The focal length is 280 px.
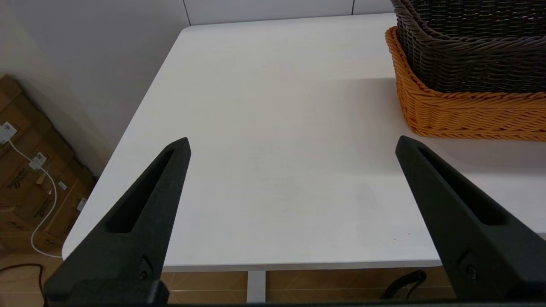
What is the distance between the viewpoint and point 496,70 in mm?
301

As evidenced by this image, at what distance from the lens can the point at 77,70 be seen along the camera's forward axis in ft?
2.73

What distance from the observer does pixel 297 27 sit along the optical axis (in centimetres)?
65.2

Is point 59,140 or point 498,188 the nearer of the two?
point 498,188

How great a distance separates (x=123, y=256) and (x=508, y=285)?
3.53 inches

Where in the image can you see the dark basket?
(469,42)

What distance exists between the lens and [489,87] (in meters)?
0.32

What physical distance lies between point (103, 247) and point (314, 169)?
30.3 cm

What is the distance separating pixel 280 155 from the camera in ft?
1.23

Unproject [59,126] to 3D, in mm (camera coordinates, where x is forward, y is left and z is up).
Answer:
(1023, 816, 114)

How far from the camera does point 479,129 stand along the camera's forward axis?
0.36m

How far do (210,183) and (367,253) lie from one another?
0.656ft

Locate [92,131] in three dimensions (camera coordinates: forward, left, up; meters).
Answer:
(1.032, 0.697, 0.096)

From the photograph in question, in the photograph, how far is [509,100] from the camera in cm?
31.8

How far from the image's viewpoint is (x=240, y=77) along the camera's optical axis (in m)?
0.51

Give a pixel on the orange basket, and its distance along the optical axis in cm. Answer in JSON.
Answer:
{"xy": [460, 111], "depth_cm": 33.7}

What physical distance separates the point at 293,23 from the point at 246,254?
0.58 meters

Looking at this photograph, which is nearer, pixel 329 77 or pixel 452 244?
pixel 452 244

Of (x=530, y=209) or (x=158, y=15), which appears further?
(x=158, y=15)
